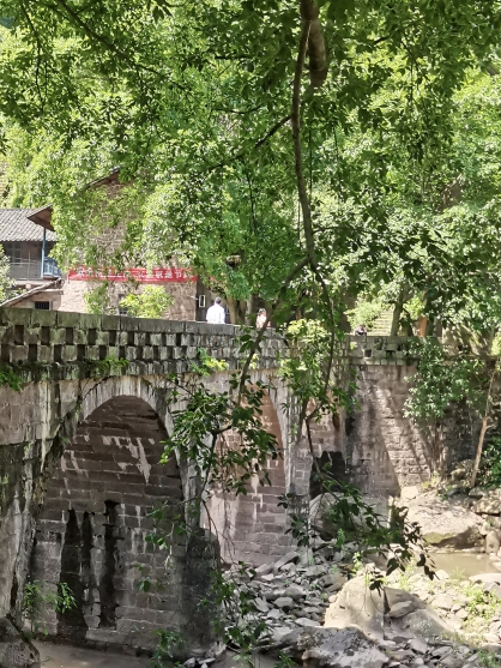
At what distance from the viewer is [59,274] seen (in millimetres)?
37753

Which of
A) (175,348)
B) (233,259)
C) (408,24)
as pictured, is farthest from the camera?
(233,259)

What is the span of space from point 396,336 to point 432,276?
19536 mm

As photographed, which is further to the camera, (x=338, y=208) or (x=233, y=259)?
(x=233, y=259)

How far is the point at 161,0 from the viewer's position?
7.74 metres

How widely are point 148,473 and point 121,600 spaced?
2161 mm

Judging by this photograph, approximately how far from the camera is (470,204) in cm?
2011

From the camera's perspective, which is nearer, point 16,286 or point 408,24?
point 408,24

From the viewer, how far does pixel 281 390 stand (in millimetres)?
21469

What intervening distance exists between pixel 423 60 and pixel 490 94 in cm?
856

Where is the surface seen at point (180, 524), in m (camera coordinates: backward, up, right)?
(-6.00, -1.13, -0.42)

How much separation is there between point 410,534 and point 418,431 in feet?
64.6

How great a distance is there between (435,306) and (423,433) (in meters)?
19.5

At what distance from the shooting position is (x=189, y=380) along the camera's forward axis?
1488 centimetres

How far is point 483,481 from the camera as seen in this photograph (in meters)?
25.1

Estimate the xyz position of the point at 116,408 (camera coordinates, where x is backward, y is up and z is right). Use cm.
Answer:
(-1430, -105, -189)

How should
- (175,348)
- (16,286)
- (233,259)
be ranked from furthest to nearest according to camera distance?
(16,286)
(233,259)
(175,348)

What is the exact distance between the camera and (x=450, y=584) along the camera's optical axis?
1935 cm

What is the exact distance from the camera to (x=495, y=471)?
25.0 m

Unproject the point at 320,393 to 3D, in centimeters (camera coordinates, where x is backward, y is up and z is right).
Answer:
(-588, -34, 40)

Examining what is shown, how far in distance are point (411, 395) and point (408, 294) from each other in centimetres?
294

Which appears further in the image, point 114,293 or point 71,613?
point 114,293

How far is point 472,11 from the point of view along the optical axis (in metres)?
7.77
